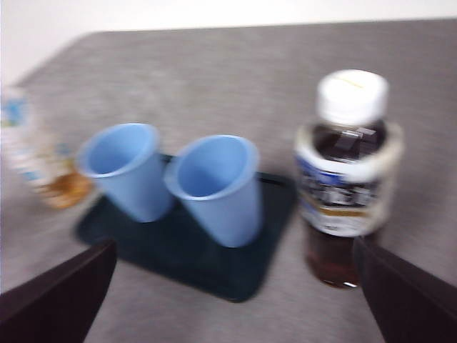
If this photo is mirrored horizontally, which side of the dark bottle seen at <348, 153> will the cup be on, left or right?

right

Would a stick that only spans the distance from the camera to the cup be long enough to touch the dark bottle seen at <348, 153> from the camera?

yes

Which half of the frame is the worse place to drop a tool that must not touch the cup, left or right?

left

If the right side of the image is trimmed away right up to the gripper, is the dark bottle seen at <348, 153> removed?

yes

